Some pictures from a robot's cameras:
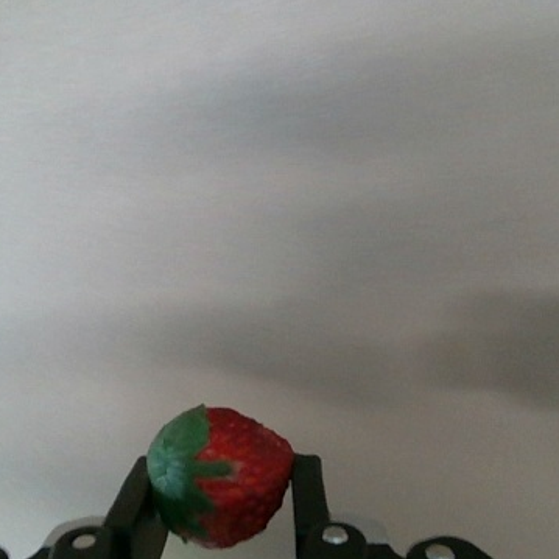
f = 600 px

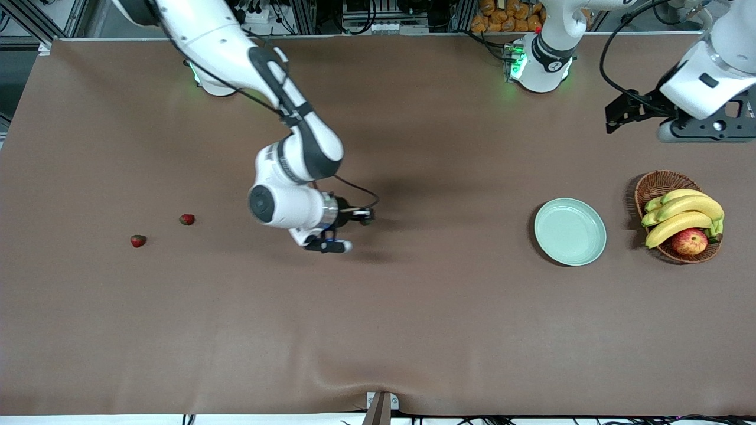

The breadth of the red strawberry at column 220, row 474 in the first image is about 3 centimeters.
